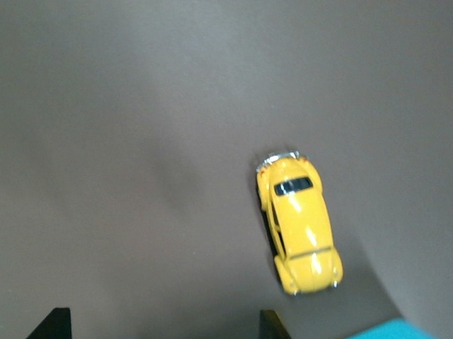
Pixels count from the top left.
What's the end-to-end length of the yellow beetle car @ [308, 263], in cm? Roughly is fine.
11 centimeters.
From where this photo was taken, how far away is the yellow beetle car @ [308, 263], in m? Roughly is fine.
0.24 meters.
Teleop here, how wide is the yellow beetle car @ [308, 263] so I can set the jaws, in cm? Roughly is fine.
4 centimeters.
